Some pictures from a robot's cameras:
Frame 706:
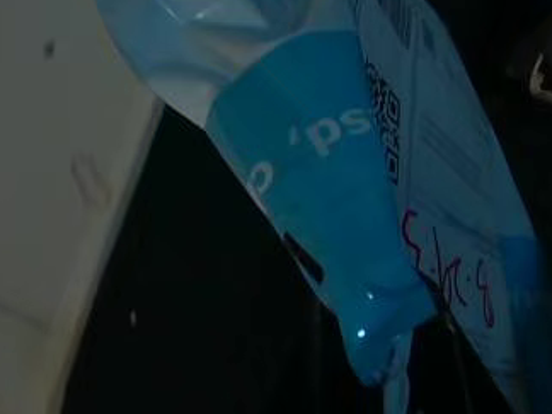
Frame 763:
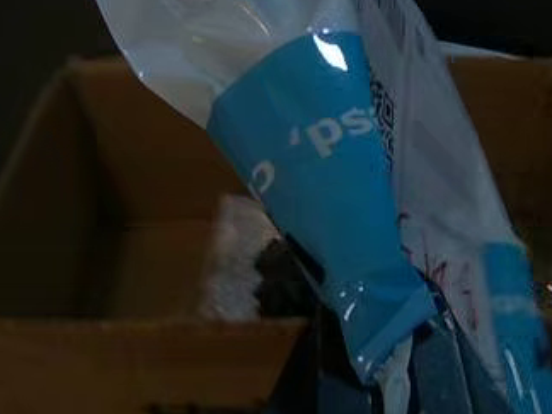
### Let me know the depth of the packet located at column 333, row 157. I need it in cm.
That's 9.1 cm.

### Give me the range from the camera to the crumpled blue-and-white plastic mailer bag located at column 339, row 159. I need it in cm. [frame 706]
8.2 cm or so.

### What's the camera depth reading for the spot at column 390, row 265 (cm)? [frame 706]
Looks like 7.9 cm.

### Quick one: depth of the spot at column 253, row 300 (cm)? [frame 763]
The depth is 55.6 cm.

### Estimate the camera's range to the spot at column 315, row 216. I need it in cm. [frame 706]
8.2 cm from the camera.

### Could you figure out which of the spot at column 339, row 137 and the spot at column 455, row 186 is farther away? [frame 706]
That would be the spot at column 455, row 186.

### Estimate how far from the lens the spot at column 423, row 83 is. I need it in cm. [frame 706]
Approximately 15.2 cm.

